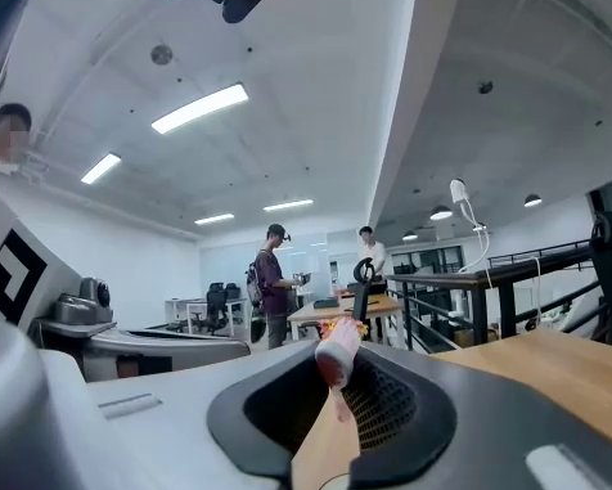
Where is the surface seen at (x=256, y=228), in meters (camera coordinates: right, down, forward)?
(-1.430, -0.475, 5.600)

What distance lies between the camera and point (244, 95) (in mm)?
1524

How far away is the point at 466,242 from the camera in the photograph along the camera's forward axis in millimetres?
4472

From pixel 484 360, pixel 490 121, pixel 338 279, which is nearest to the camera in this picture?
pixel 484 360

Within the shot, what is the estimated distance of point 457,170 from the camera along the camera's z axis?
11.547 feet

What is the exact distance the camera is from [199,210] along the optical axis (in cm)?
578.0

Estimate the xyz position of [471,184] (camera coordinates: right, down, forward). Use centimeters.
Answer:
(442.6, -166.4, 400.4)

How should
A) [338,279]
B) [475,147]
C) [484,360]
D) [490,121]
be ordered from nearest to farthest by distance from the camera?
[484,360]
[490,121]
[475,147]
[338,279]

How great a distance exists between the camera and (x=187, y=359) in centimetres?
9.9

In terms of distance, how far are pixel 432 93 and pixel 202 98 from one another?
2.80 meters

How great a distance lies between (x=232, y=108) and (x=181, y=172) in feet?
7.33

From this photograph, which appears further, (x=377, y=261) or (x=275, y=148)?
(x=275, y=148)

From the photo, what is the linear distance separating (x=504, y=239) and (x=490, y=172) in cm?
199.8

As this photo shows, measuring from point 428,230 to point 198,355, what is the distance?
624.7cm

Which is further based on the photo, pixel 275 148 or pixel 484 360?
pixel 275 148

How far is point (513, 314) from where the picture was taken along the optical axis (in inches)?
19.83

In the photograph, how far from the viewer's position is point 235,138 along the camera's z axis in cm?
307.9

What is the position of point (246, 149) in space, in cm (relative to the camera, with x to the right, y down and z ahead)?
(-114.8, -175.0, 339.9)

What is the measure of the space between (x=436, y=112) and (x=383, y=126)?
1.66 metres

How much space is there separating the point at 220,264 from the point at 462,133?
657.0 cm

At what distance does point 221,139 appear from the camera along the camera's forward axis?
3.08 metres

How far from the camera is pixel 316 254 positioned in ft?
16.60

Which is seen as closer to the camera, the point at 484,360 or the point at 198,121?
the point at 484,360
